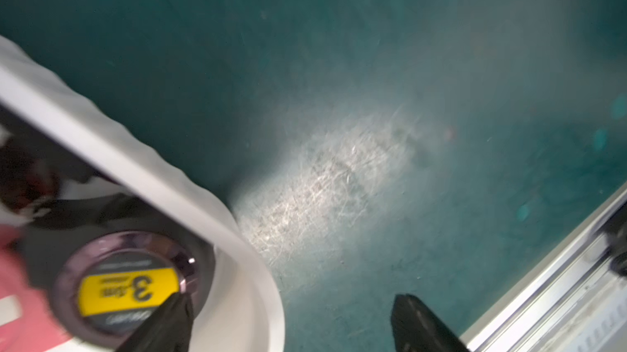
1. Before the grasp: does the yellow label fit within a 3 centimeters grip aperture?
yes
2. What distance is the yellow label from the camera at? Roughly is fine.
11 centimeters
